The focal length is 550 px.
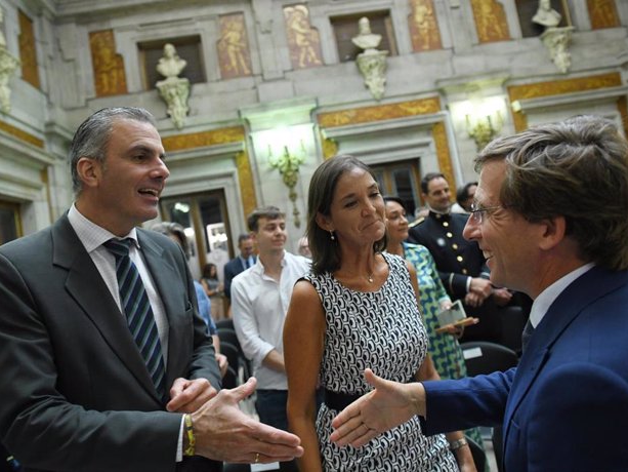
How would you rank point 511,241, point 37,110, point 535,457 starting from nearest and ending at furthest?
point 535,457 → point 511,241 → point 37,110

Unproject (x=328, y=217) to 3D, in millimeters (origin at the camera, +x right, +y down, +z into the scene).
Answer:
(53, -71, 2050)

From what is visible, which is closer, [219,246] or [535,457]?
[535,457]

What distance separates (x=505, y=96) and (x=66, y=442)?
9696mm

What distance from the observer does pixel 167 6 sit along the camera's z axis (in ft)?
32.8

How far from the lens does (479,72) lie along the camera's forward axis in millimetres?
9640

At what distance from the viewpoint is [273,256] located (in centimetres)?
360

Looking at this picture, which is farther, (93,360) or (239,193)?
(239,193)

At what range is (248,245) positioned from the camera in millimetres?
7046

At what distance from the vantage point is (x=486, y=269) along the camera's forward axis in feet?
14.8

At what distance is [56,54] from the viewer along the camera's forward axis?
9734 mm

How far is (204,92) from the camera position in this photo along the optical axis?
9.84 meters

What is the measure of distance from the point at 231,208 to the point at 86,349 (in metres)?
8.18

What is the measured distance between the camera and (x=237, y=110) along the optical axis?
380 inches

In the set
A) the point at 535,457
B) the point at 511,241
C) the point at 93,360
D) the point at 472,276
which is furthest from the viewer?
the point at 472,276

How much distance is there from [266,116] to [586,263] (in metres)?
8.71

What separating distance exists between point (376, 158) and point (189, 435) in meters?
8.61

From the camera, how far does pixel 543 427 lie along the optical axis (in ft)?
3.00

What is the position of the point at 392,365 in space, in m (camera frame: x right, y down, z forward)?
(0.27, 0.44, 1.89)

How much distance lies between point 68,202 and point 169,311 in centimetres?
829

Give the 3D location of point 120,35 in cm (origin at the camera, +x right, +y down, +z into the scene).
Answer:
(-347, -359, 990)

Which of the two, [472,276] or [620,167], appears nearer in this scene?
[620,167]

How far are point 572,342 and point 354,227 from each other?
42.8 inches
